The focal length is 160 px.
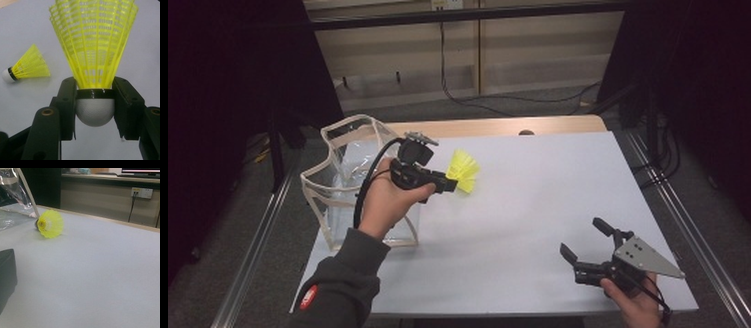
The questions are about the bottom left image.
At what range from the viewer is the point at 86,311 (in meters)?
0.190

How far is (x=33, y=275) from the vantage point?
0.807 ft

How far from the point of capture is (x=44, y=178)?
3.837 ft

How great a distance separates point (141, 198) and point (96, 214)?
44.8cm

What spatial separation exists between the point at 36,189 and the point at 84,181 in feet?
1.916

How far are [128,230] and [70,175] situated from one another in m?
1.399

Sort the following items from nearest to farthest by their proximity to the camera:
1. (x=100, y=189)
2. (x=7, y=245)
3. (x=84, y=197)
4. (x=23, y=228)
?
(x=7, y=245), (x=23, y=228), (x=100, y=189), (x=84, y=197)

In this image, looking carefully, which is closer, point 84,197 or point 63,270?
point 63,270

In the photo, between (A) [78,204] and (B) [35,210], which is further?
(A) [78,204]

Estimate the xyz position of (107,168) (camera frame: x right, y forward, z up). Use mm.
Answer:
(366, 2163, 1074)

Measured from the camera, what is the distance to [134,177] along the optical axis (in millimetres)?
1392

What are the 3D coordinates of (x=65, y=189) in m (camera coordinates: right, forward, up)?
(-0.157, 1.716, 0.627)

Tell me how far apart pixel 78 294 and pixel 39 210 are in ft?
1.465

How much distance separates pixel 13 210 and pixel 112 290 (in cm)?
38.5

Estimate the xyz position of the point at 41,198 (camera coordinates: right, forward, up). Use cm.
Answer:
(-29.2, 121.4, 37.7)

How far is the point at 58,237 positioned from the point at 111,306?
0.218 m

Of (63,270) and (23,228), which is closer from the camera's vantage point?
(63,270)

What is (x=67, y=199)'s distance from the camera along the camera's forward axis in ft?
5.747

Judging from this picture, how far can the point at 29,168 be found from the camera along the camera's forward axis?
1108 millimetres

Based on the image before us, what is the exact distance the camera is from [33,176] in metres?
1.137

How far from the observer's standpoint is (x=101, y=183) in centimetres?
149.3

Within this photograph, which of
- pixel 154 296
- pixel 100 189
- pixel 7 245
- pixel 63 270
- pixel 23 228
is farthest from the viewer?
pixel 100 189

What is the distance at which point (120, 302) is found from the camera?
0.670ft
